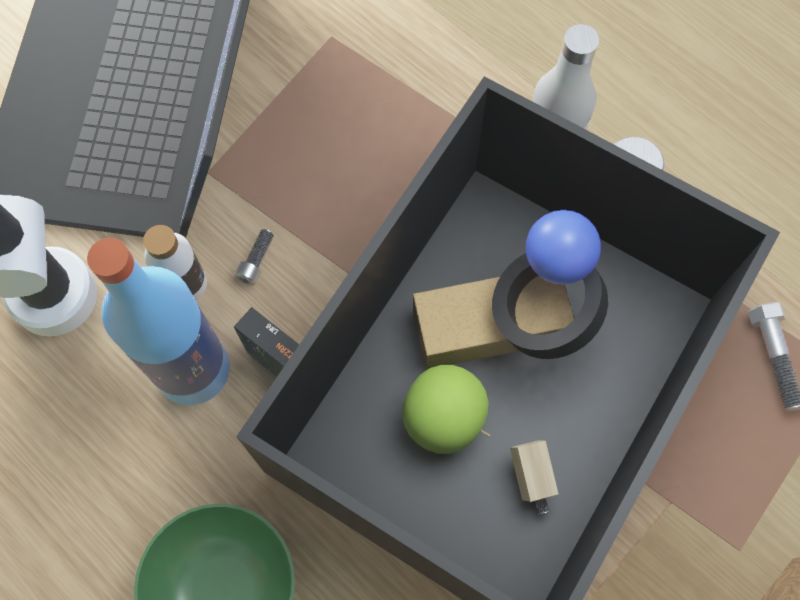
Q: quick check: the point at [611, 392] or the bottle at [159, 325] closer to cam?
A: Depth-wise, of the point at [611, 392] and the bottle at [159, 325], the nearer is the bottle at [159, 325].
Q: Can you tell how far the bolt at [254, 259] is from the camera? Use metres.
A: The distance from the camera to the bolt at [254, 259] is 1.018 m.
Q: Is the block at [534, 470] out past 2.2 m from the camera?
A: no
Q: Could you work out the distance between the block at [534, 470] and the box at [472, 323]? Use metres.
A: The box at [472, 323] lies at a distance from the block at [534, 470] of about 0.152 m.
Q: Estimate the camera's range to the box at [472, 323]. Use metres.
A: From the viewpoint of this photo, the box at [472, 323] is 0.952 m away.
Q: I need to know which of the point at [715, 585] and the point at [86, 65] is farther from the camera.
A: Between the point at [715, 585] and the point at [86, 65], the more distant from the lens is the point at [715, 585].
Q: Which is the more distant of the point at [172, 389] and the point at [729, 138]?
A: Of the pair the point at [172, 389] and the point at [729, 138], the one farther out is the point at [729, 138].
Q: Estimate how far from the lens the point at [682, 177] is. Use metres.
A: The distance from the camera to the point at [682, 177] comes out to 1.867 m.
